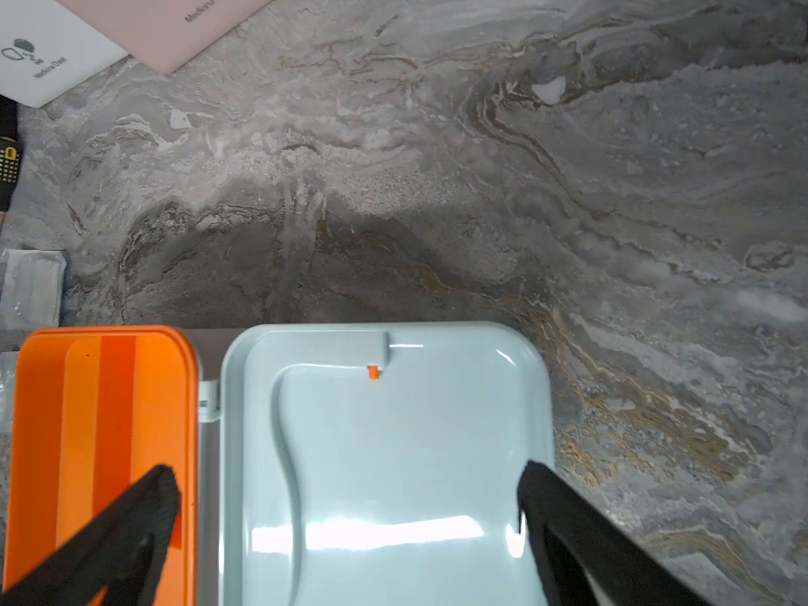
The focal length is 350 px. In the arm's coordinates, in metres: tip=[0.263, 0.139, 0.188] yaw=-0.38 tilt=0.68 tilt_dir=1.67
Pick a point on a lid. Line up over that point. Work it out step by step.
Lid: at (384, 427)
Where the gripper would land: (418, 414)
Error right in the picture: about -0.018 m
Error up in the picture: about -0.007 m
Picture right, in the arm's axes = (cos(yaw), sin(yaw)) = (cos(-0.38), sin(-0.38)) = (0.929, -0.371)
Picture up, in the arm's axes = (-sin(yaw), cos(yaw)) = (0.371, 0.929)
Move = error right * picture right + error up * picture up = -0.018 * (0.929, -0.371) + (-0.007) * (0.371, 0.929) = (-0.019, 0.000) m
New position = tip + move = (0.263, 0.139) + (-0.019, 0.000) = (0.244, 0.139) m
Distance to move = sqrt((-0.019)^2 + 0.000^2) = 0.019 m
Lined up already (within 0.02 m)? 0.019 < 0.02, so yes
